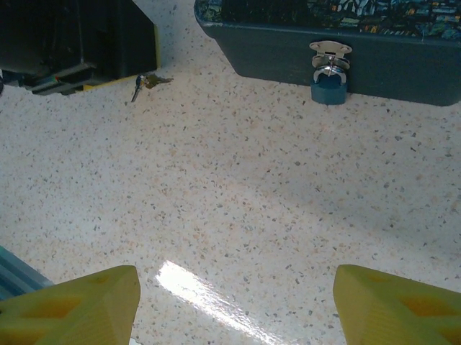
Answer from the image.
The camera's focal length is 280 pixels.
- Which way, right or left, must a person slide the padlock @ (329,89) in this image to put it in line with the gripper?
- left
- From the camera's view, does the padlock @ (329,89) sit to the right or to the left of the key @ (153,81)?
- right
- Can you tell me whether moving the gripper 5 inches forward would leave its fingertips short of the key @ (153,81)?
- yes
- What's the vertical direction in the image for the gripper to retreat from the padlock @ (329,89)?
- down
